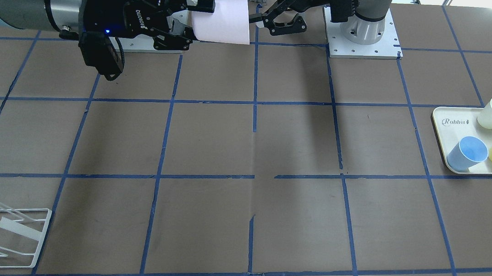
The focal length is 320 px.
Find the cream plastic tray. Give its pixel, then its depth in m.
(453, 124), 0.961 m
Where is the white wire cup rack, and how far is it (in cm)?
(13, 237), 74.4 cm
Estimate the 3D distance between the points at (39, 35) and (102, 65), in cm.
85.1
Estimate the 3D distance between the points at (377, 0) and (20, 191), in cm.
110.1
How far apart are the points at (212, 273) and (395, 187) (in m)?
0.512
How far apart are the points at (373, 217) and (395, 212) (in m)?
0.059
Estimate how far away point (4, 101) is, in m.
0.936
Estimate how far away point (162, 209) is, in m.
0.800
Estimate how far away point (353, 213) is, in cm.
81.4
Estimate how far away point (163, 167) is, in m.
0.855
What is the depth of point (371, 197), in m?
0.839
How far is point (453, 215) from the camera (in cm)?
82.6
